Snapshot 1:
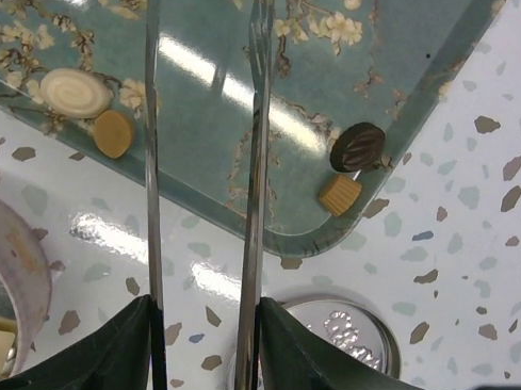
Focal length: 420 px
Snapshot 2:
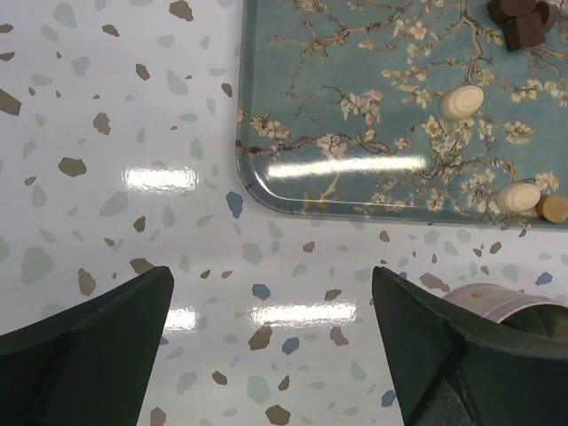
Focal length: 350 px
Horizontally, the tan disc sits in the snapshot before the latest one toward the left.
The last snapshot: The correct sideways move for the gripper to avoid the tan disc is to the left.
